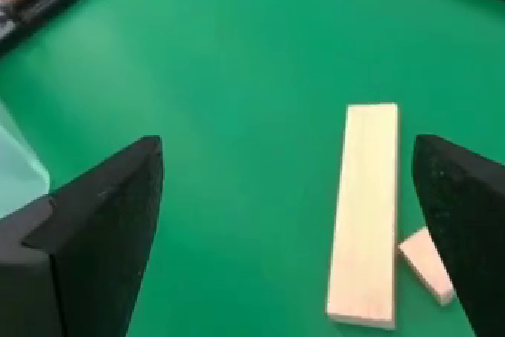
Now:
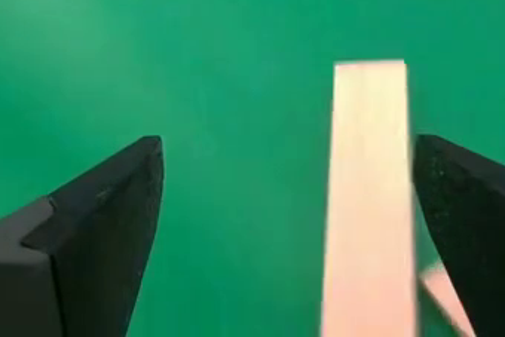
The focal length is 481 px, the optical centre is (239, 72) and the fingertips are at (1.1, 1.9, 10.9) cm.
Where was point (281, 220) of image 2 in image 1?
[303, 219]
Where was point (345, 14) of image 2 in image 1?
[358, 72]
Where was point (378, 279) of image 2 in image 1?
[366, 263]
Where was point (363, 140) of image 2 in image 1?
[364, 161]
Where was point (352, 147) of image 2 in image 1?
[357, 166]
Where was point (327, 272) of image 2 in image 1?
[333, 265]
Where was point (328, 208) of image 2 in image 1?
[337, 212]
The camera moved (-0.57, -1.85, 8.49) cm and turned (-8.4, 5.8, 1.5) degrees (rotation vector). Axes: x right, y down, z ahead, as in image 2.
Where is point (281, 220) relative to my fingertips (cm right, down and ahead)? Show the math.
Match in image 1: (303, 219)
Lens distortion: small
With the camera's turn undone = (303, 219) rotated by (8.4, -5.8, -1.5) degrees = (255, 143)
Shift in y = 143 - 220 = -77 px
Pixels from centre = 143 - 72 = 71 px
Depth = (focal length × move down - pixels from centre × move ahead) / shift = (481 × (-1.85) - 71 × 8.49) / (-77) = (-889.85 - 602.79) / (-77) = -1492.64 / (-77) = 19.4 cm
Right of the camera = (x - centre x) × depth / focal length = (281 - 239) × 19.4 / 481 = 1.7 cm
Down from the camera = (y - centre y) × depth / focal length = (220 - 72) × 19.4 / 481 = 6.0 cm
From the fingertips = (right, down, depth) - fingertips = (1.7, 6.0, 19.4) - (1.1, 1.9, 10.9) = (0.6, 4.1, 8.5) cm
Is that point where the fingertips would close? no
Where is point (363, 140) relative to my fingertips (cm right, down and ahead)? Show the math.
Match in image 1: (364, 161)
Lens distortion: small
With the camera's turn undone = (364, 161) rotated by (8.4, -5.8, -1.5) degrees = (313, 86)
Shift in y = 86 - 140 = -54 px
Pixels from centre = 86 - 72 = 14 px
Depth = (focal length × move down - pixels from centre × move ahead) / shift = (481 × (-1.85) - 14 × 8.49) / (-54) = (-889.85 - 118.86) / (-54) = -1008.71 / (-54) = 18.7 cm
Right of the camera = (x - centre x) × depth / focal length = (363 - 239) × 18.7 / 481 = 4.8 cm
Down from the camera = (y - centre y) × depth / focal length = (140 - 72) × 18.7 / 481 = 2.6 cm
From the fingertips = (right, down, depth) - fingertips = (4.8, 2.6, 18.7) - (1.1, 1.9, 10.9) = (3.7, 0.7, 7.8) cm
Is that point where the fingertips would close? no
